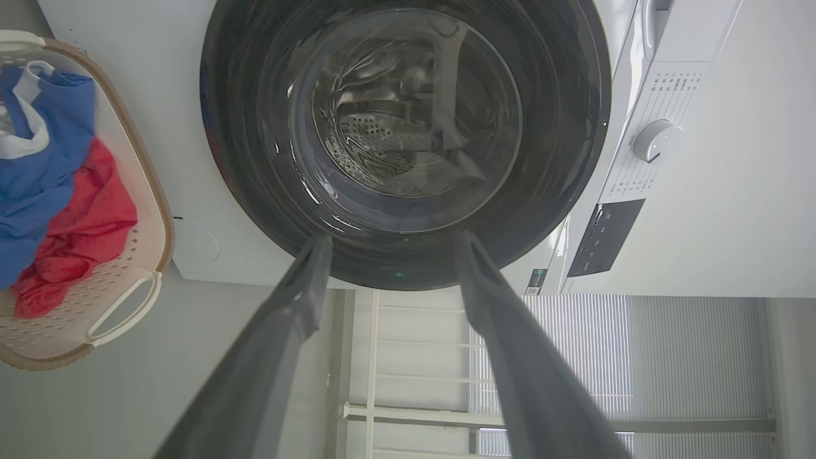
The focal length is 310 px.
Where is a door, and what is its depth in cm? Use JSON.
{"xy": [255, 159], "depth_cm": 41.7}
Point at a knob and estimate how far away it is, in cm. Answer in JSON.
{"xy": [656, 139], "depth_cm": 39.9}
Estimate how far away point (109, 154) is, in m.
0.379
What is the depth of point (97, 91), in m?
0.338
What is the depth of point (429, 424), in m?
1.929
